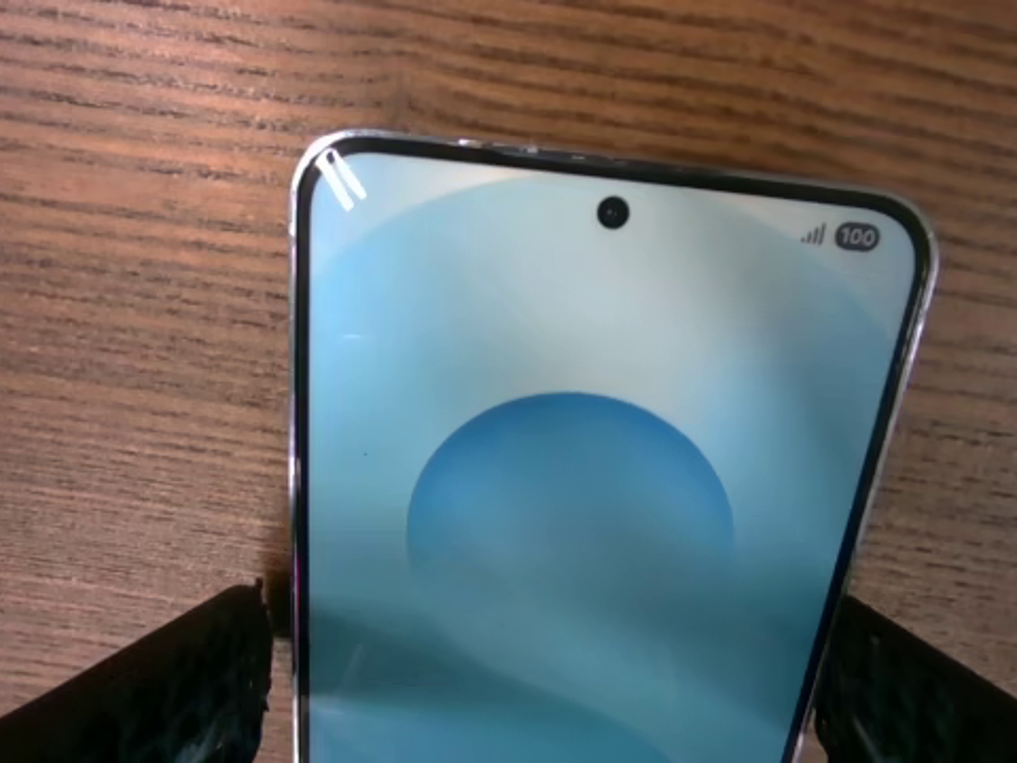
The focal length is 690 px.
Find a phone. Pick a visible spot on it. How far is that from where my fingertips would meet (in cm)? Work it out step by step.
Where the fingertips would meet: at (540, 627), depth ≈ 9.5 cm
Phone: at (604, 335), depth ≈ 7.8 cm
Ahead = object depth - fingertip depth = 7.8 - 9.5 = -1.7 cm
Right of the fingertips ≈ 0.7 cm
Down from the fingertips ≈ -3.9 cm
Distance = √(ahead² + right² + down²) = √((-1.7)² + 0.7² + (-3.9)²) = 4.3 cm
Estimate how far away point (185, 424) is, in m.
0.092
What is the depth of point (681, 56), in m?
0.076
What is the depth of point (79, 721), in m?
0.060
